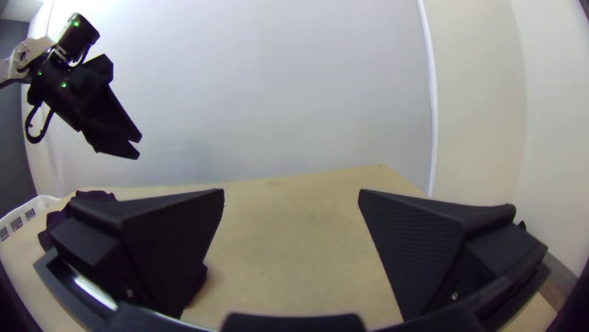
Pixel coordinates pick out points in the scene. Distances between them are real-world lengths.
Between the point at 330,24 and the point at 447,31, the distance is 0.404 m.
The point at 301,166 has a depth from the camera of 0.652 m.
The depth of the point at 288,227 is 0.330 m.
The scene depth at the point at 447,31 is 0.488 m.
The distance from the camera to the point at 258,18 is 0.556 m.
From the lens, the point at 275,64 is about 0.589 m away.
